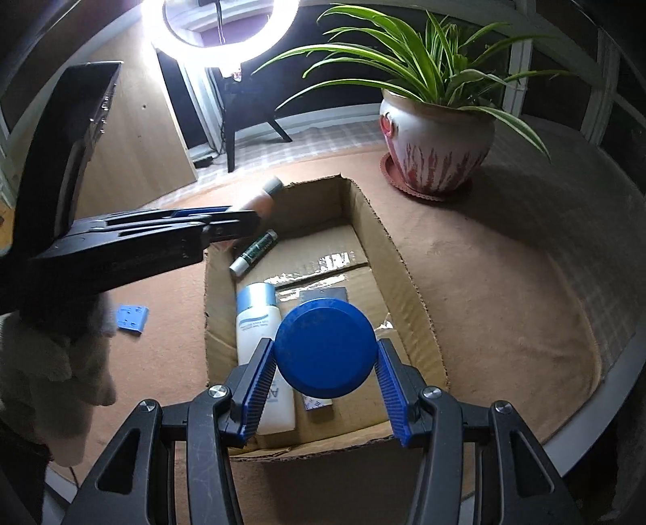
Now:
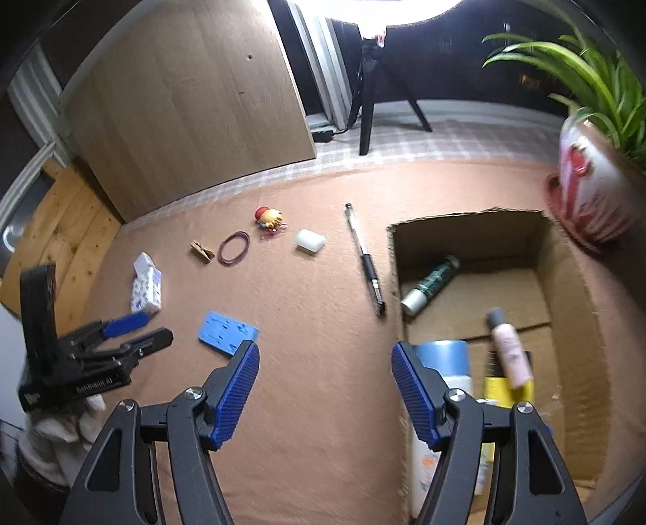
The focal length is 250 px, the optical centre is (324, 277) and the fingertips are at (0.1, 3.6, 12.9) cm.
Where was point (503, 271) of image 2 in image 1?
[321, 232]
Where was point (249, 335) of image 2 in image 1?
[142, 313]
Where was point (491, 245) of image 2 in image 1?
[304, 214]
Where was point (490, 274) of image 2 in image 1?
[308, 236]
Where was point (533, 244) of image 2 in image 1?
[346, 204]
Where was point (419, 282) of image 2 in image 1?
[244, 251]
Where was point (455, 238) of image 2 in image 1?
[273, 215]
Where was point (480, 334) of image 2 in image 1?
[295, 281]
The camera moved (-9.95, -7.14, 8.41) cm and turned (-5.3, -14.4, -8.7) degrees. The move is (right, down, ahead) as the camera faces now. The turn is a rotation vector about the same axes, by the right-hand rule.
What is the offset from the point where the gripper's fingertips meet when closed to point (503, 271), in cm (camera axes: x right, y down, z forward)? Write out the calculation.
In image 1: (321, 232)
Lens distortion: too large to triangulate
Depth: about 20.3 cm
Right of the camera: about 17.9 cm
Down from the camera: about -0.5 cm
Offset = (right, down, depth) - fingertips = (17.9, -0.5, 20.3) - (0.1, 3.6, 12.9) = (17.8, -4.1, 7.4) cm
Between the fingers? no
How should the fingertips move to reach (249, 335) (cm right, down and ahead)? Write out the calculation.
In image 1: (142, 313)
Lens distortion: noticeable, but triangulation still works here
Corrected for the turn = (142, 313) rotated by (5.3, 14.4, 8.7) degrees = (224, 267)
Shift in y = 267 - 335 = -68 px
Pixels from centre = 267 - 277 = -10 px
Depth = (focal length * move down - pixels from centre * move ahead) / shift = (250 * (-7.14) - (-10) * 8.41) / (-68) = (-1785 - (-84.1)) / (-68) = -1700.9 / (-68) = 25.0 cm
Right of the camera: about -7.9 cm
Down from the camera: about 6.1 cm
Offset = (right, down, depth) - fingertips = (-7.9, 6.1, 25.0) - (0.1, 3.6, 12.9) = (-8.0, 2.5, 12.1) cm
Between the fingers? no
